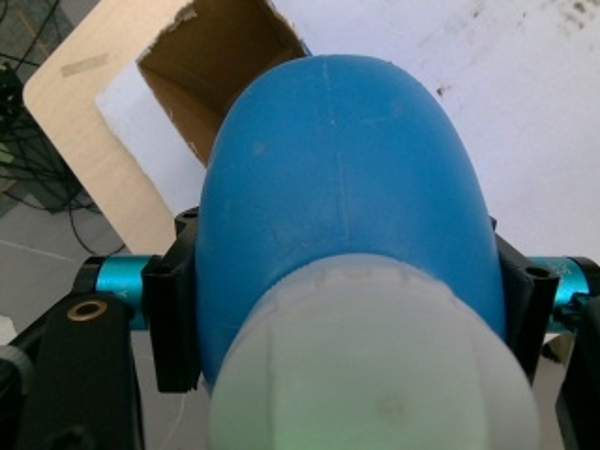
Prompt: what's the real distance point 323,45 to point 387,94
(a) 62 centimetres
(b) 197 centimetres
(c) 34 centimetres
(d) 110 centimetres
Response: (c)

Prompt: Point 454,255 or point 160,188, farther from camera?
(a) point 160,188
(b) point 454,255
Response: (a)

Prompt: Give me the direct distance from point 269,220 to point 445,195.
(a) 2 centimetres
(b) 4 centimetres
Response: (b)

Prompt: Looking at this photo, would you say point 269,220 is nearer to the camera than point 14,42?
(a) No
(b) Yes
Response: (b)

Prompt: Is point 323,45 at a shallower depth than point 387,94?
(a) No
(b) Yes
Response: (a)

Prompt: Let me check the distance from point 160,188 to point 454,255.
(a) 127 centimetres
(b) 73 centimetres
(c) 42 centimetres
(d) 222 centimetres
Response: (c)

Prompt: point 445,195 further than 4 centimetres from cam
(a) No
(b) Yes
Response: (b)

